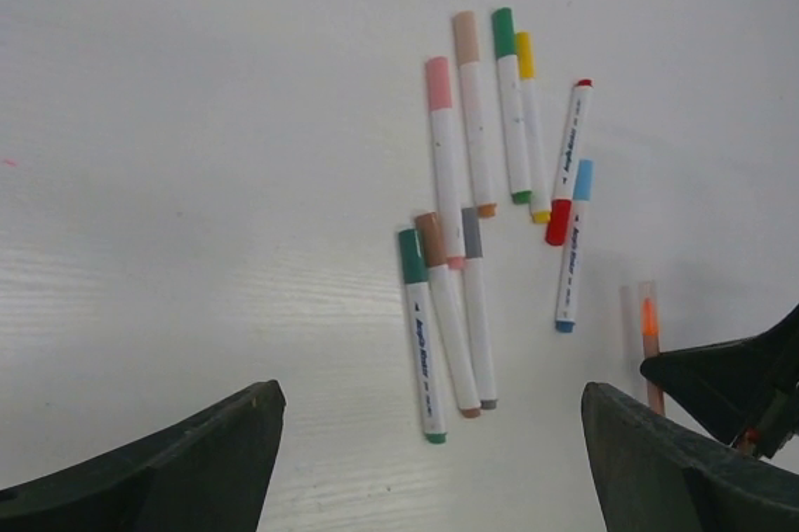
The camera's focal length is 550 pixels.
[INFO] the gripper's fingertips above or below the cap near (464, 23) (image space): below
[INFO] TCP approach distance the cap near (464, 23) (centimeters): 26.6
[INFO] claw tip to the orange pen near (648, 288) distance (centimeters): 32.3
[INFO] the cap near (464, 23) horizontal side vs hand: right
